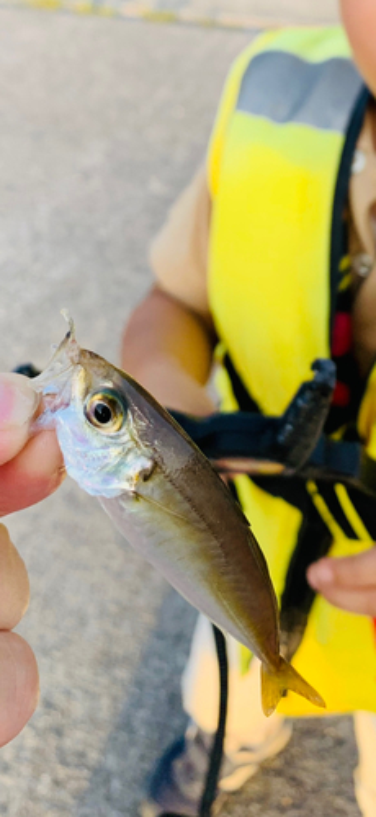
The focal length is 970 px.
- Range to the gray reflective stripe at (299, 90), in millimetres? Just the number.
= 624
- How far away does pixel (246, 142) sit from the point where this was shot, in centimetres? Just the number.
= 62.6
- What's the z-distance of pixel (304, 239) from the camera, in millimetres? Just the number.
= 591
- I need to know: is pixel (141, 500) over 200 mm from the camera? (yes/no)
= Yes
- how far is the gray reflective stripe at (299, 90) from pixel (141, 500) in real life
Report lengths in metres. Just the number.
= 0.365
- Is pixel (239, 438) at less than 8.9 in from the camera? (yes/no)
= No
